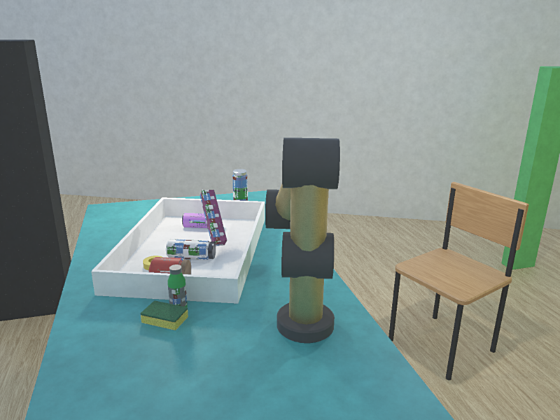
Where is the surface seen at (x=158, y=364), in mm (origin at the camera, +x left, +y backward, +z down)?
(268, -1049, 340)

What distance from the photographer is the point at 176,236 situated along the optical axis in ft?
5.504

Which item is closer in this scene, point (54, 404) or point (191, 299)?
point (54, 404)

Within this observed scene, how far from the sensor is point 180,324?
118.2cm

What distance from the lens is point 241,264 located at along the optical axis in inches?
52.51

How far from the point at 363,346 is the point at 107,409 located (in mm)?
567

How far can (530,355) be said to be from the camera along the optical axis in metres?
2.534

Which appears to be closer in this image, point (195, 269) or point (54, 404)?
point (54, 404)

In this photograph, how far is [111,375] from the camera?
101.4 centimetres

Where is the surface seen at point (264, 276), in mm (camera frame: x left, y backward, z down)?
(45, -1425, 198)

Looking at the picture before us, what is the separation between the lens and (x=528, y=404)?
7.242ft

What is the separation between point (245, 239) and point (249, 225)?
0.413 feet

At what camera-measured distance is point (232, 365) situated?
1047 millimetres

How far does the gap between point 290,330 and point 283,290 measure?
0.237m

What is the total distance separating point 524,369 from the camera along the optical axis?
2435 mm

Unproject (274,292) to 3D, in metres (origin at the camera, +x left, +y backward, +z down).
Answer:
(0.015, -1.335, 0.233)

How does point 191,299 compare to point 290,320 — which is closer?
point 290,320

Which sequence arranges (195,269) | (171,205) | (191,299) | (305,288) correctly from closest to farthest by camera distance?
(305,288), (191,299), (195,269), (171,205)

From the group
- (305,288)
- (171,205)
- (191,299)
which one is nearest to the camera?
(305,288)

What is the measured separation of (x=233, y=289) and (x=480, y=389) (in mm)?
1634

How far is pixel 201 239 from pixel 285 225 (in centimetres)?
49.4

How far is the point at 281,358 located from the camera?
3.518ft

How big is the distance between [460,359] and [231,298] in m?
1.723
